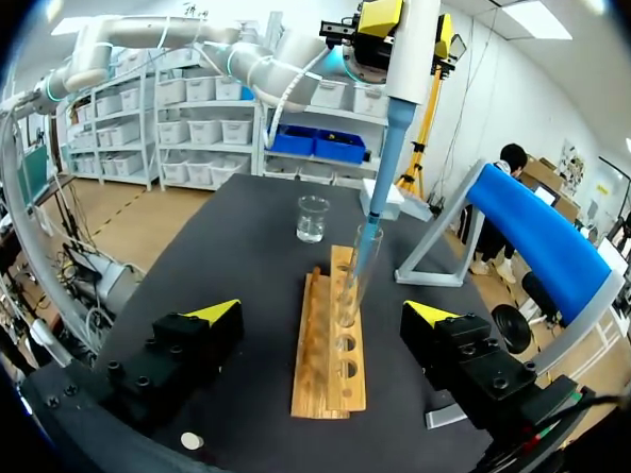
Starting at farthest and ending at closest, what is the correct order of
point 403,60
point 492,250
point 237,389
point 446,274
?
point 492,250 > point 446,274 > point 237,389 > point 403,60

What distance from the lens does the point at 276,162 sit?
2102mm

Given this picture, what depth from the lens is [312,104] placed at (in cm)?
160.0

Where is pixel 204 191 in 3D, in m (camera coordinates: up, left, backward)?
(0.458, 1.173, -2.138)

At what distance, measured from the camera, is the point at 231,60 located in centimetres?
36.6

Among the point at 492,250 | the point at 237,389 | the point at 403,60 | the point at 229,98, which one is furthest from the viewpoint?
the point at 229,98

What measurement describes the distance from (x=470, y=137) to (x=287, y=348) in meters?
2.842

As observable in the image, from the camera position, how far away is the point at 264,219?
1.759 feet

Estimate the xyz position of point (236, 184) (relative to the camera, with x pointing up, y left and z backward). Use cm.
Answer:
(16.4, 25.3, -67.5)

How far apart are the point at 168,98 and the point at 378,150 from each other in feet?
7.312

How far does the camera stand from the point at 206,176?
193.4cm

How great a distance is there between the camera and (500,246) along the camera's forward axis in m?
1.233

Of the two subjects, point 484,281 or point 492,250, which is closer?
point 492,250

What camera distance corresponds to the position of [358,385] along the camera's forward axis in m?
0.175

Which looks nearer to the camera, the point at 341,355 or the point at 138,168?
the point at 341,355

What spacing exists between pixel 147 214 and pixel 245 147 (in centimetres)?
115.2

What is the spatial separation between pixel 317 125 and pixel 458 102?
5.347 ft

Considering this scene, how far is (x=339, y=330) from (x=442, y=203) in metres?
2.791

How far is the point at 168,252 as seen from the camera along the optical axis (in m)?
0.389

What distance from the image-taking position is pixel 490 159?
6.878 ft

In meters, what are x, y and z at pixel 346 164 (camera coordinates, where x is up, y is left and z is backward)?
(0.607, -0.257, -1.808)

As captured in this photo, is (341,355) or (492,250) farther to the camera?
(492,250)

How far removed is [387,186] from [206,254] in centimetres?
38.2
